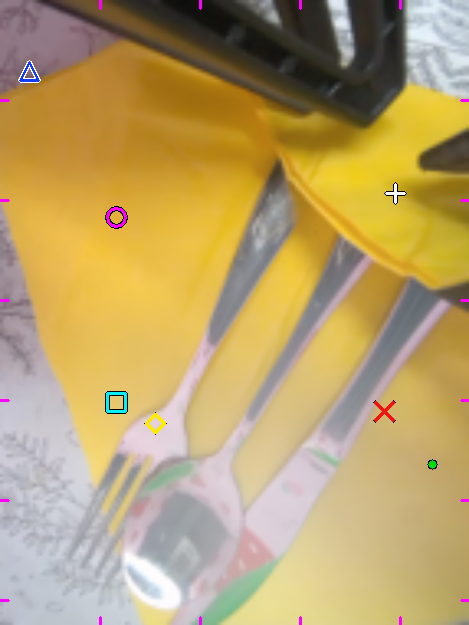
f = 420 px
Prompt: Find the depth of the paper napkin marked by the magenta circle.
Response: 5.5 inches

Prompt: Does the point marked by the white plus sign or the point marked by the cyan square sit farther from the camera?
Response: The point marked by the cyan square

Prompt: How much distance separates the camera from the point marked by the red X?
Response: 5.7 inches

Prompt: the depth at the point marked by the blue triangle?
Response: 5.2 inches

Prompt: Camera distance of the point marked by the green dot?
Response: 5.8 inches

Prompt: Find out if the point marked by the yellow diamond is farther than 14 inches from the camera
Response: No

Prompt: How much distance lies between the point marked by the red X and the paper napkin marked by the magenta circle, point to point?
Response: 4.0 inches

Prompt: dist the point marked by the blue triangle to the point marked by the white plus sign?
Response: 4.8 inches

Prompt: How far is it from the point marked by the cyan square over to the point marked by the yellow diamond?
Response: 0.6 inches

